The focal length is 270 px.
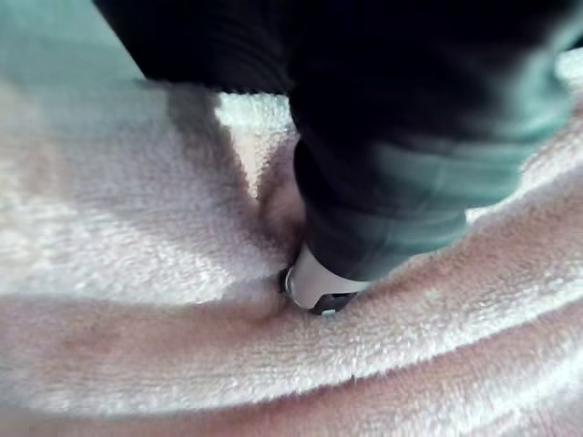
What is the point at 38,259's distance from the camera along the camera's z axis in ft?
0.290

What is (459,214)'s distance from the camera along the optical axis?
64 mm

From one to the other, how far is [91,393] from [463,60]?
12.3cm

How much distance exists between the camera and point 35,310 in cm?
8.8

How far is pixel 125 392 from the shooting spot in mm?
84

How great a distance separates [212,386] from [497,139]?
0.096 m

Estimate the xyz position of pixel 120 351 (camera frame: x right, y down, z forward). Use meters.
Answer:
(-0.055, 0.038, 0.085)

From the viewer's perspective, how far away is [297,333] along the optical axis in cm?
8.8

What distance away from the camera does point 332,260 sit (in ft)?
0.236

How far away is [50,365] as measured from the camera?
84 mm

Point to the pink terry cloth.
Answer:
(137, 274)

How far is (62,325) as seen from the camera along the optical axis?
0.087 metres

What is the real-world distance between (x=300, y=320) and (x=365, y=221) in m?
0.043

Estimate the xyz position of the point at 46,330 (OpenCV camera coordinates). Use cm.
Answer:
(-7.9, 3.2, 8.6)
